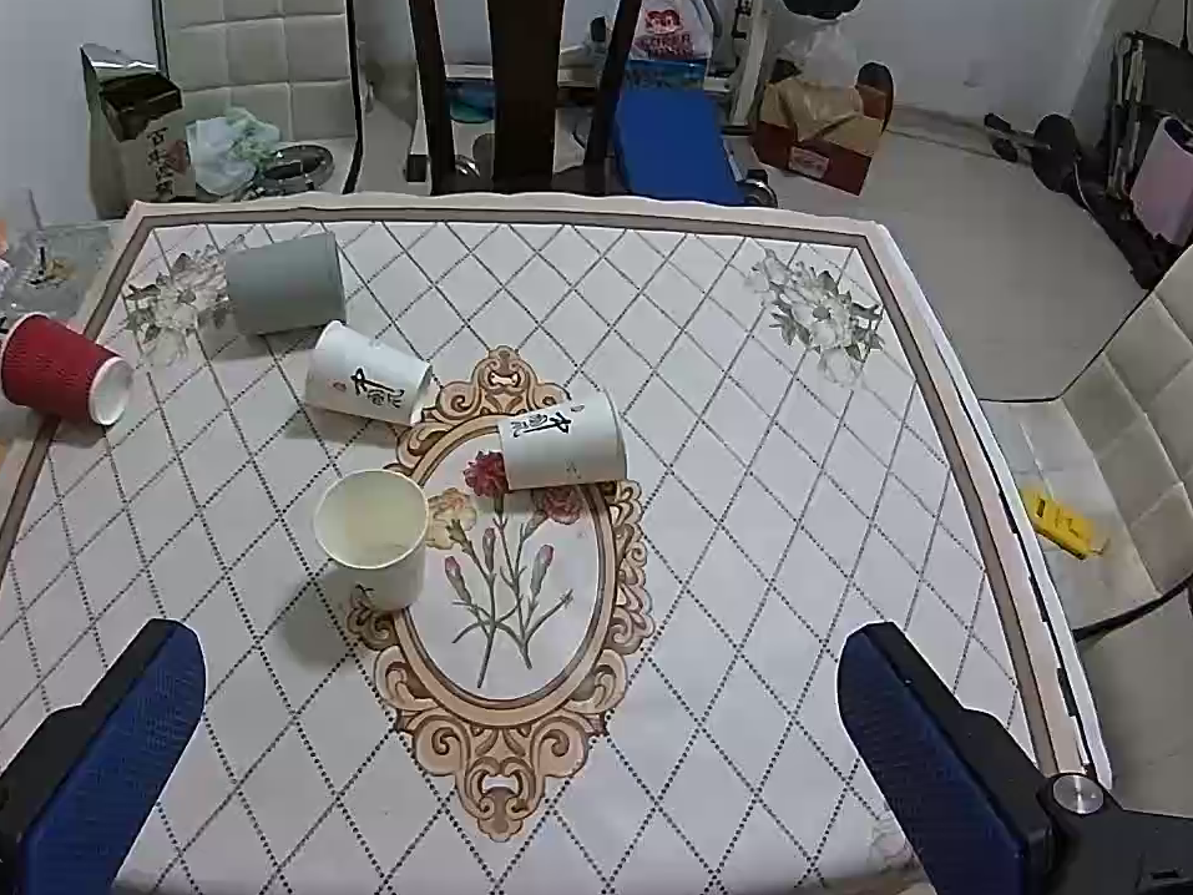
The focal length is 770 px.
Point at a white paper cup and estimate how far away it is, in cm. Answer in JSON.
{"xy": [369, 520], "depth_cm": 49.3}
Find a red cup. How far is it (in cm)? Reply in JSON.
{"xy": [64, 374], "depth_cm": 57.7}
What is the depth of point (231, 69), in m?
1.389
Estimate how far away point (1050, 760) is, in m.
0.445
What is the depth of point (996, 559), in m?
0.564
